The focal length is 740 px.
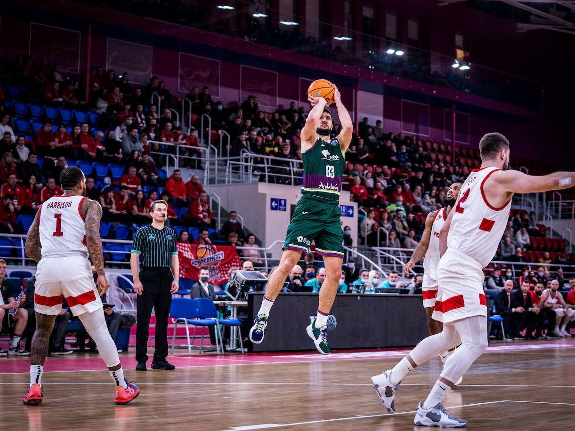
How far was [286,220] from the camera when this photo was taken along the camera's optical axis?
71.8 feet

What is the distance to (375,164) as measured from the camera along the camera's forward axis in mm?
27864

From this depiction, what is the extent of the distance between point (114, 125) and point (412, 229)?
9607 millimetres

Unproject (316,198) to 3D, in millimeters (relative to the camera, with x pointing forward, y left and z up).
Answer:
(7218, -285, 163)

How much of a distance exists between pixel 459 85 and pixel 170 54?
40.9 ft

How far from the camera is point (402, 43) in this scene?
32357mm

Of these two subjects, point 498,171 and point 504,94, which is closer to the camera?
point 498,171

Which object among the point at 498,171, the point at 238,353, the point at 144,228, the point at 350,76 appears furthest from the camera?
the point at 350,76

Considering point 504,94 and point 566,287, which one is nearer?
point 566,287

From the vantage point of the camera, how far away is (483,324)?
5.67 metres

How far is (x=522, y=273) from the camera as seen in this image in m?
25.1

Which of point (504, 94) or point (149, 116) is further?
point (504, 94)

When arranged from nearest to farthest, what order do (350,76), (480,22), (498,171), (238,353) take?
(498,171), (238,353), (350,76), (480,22)

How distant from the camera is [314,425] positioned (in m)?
5.48

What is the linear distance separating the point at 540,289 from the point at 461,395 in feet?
44.0

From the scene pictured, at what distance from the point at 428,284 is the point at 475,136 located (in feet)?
93.8

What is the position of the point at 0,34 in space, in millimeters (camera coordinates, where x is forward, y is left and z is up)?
(22672, 8790, 5541)

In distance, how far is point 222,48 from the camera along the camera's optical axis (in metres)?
25.2

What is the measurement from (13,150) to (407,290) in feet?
31.6

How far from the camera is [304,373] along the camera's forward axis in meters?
9.92

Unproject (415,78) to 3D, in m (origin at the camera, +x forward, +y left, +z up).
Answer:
(30.01, -5.18, 5.57)

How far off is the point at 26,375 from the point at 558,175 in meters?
6.89

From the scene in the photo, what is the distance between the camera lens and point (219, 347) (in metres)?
14.0
